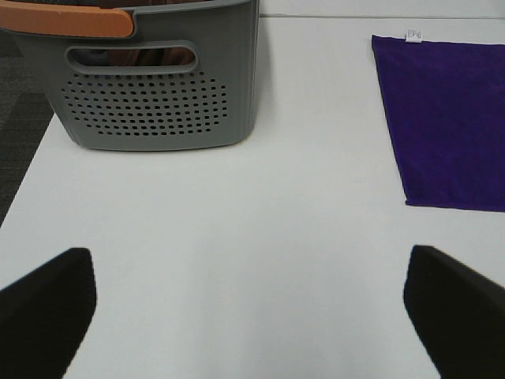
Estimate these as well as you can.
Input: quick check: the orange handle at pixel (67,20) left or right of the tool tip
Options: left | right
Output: left
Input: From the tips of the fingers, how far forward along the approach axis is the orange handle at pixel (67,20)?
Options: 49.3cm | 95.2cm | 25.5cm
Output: 25.5cm
